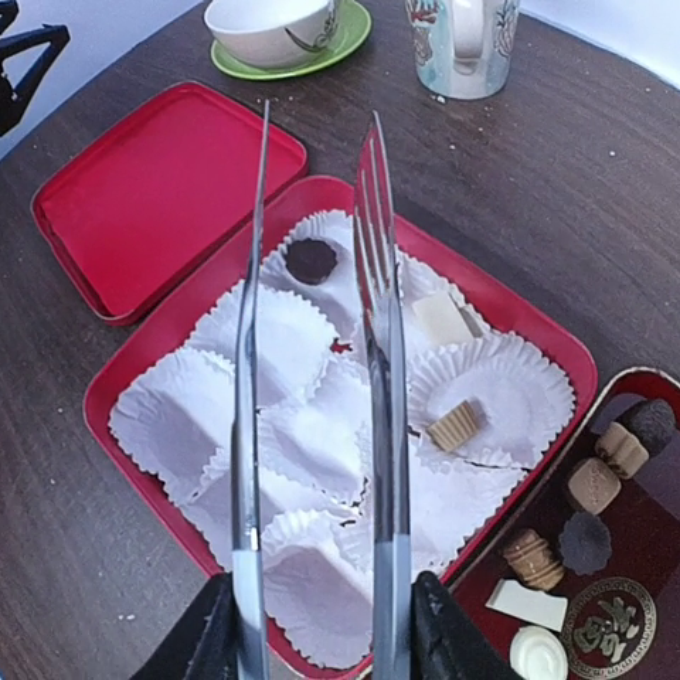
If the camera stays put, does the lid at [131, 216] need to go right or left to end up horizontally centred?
right

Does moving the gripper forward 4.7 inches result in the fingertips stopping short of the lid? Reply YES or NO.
YES

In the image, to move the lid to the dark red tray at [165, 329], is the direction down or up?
down

